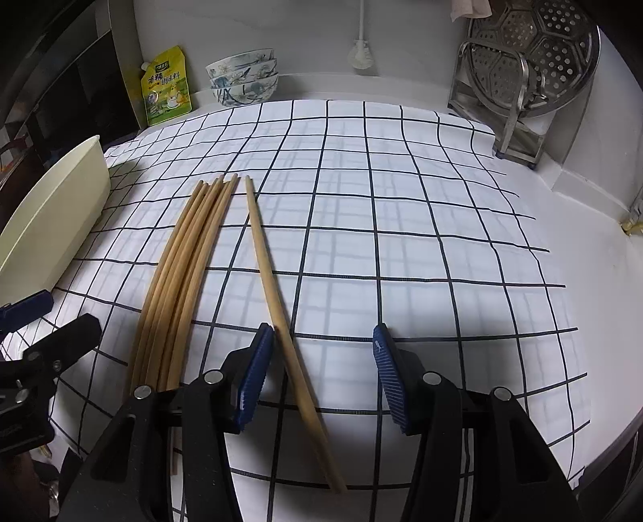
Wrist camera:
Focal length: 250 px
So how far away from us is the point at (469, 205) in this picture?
18.4 cm.
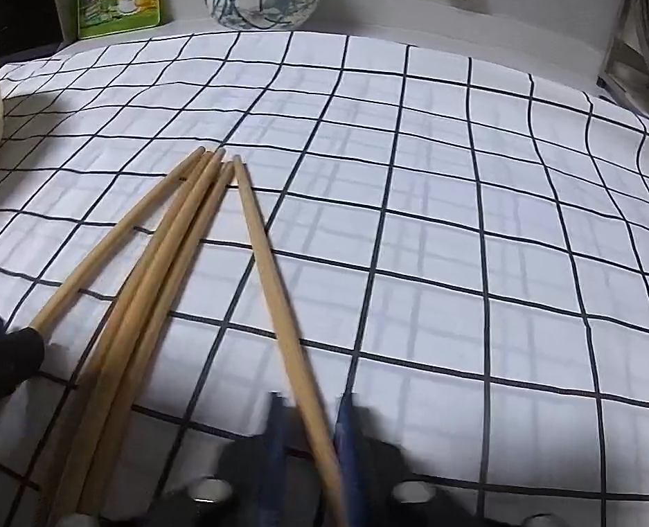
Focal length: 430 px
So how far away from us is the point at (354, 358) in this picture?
14.1 cm.
